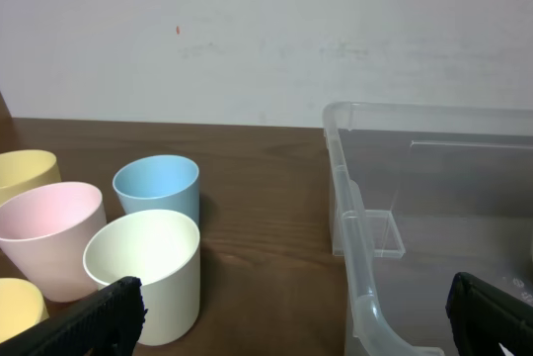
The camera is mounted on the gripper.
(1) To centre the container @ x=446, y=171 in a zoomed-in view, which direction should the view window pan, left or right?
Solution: Right.
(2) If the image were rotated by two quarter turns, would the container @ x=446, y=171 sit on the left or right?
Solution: Left.
